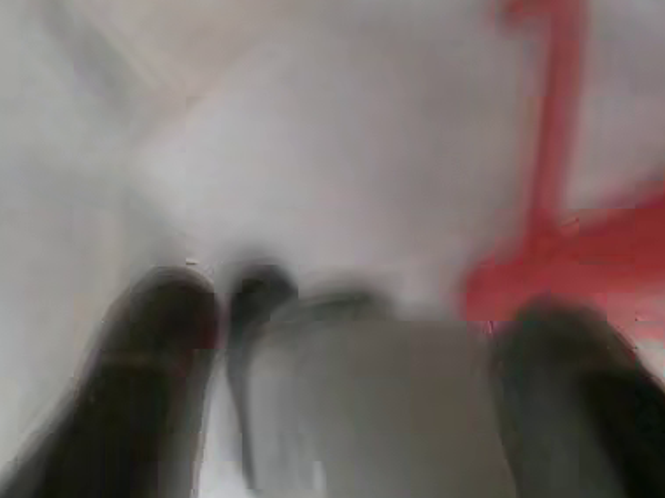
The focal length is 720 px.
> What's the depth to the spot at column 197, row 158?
66.2 cm
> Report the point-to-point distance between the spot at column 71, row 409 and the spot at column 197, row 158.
61.2 cm
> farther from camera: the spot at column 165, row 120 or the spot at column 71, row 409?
The spot at column 165, row 120
